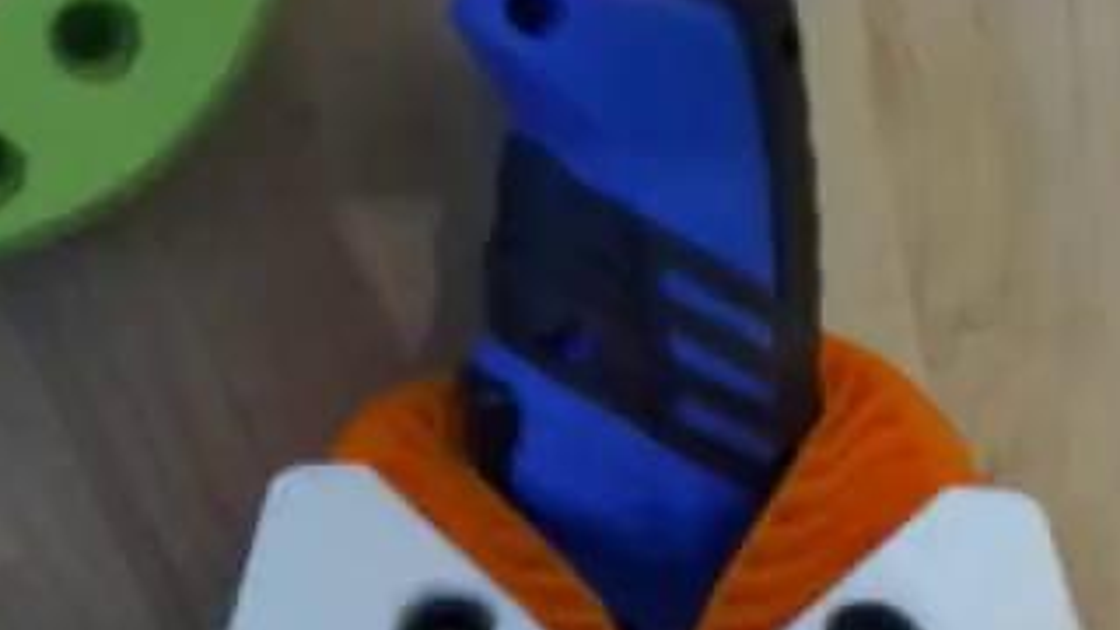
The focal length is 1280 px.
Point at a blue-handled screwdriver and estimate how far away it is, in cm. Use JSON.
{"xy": [638, 253], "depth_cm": 16.2}
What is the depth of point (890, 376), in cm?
17.3
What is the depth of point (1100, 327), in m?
0.27
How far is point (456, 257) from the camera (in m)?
0.19
